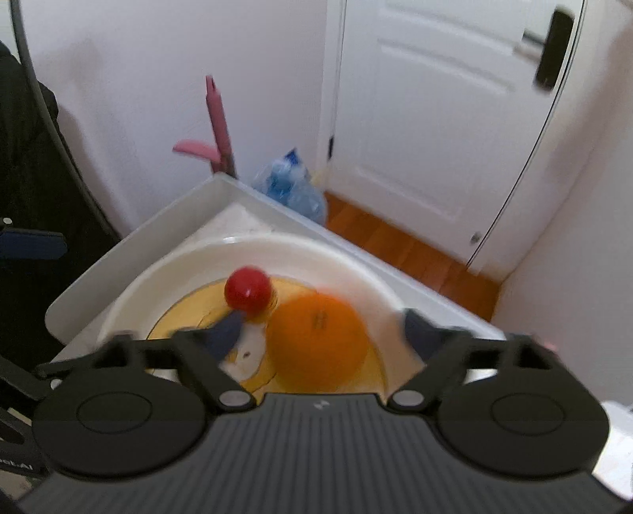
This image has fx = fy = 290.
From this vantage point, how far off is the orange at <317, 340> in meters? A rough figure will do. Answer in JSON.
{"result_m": 0.14}
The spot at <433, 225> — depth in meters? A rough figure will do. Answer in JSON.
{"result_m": 1.20}
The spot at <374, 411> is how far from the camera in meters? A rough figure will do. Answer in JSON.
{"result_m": 0.05}
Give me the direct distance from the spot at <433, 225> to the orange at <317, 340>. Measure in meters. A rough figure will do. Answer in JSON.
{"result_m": 1.17}
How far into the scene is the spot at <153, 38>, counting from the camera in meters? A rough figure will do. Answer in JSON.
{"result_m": 0.44}
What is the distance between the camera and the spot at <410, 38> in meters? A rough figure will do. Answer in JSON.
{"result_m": 0.76}
